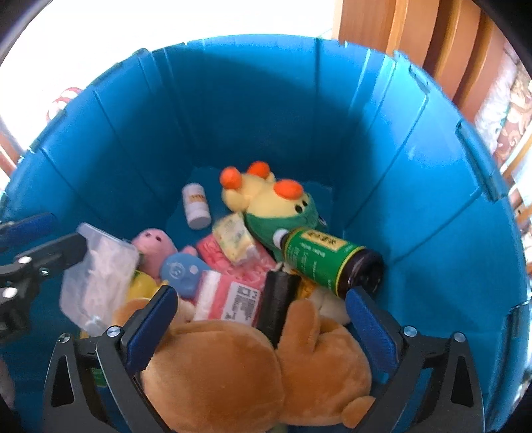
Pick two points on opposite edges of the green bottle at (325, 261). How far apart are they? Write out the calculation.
Physical span ~ 4.8 cm
Opposite edges: (318, 283), (334, 236)
Span in the image = sqrt((334 - 318)**2 + (283 - 236)**2) = 50 px
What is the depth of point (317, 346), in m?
0.132
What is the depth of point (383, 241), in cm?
18.3
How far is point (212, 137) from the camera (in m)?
0.376
